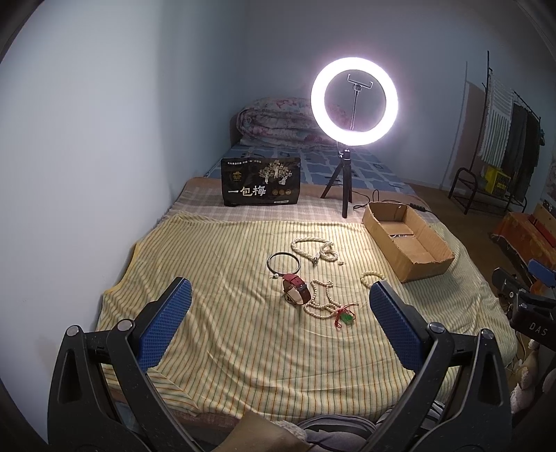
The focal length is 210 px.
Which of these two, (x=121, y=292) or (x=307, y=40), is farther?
(x=307, y=40)

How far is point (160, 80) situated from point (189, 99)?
20.9 centimetres

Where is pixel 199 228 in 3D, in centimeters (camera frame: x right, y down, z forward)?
(-20.3, 2.4, 52.4)

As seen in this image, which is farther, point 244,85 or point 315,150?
point 244,85

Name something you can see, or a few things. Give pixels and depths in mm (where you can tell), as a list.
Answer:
- red watch [295, 291]: 347 mm
- bead strands [321, 303]

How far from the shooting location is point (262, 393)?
225mm

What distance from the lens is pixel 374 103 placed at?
0.50m

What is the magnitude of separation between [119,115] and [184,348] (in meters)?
0.47

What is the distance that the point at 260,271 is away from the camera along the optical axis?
1.400 ft

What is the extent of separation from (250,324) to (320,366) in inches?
5.37

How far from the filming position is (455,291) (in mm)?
369

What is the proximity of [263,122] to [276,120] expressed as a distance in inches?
3.10

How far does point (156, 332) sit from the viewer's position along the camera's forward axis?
0.228ft

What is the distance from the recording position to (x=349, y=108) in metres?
1.59

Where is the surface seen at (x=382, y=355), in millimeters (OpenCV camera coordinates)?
(172, 226, 274)

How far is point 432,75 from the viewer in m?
1.28

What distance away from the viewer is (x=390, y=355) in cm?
27.2

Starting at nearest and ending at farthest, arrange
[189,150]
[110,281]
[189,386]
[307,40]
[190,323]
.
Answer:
[189,386], [190,323], [110,281], [189,150], [307,40]
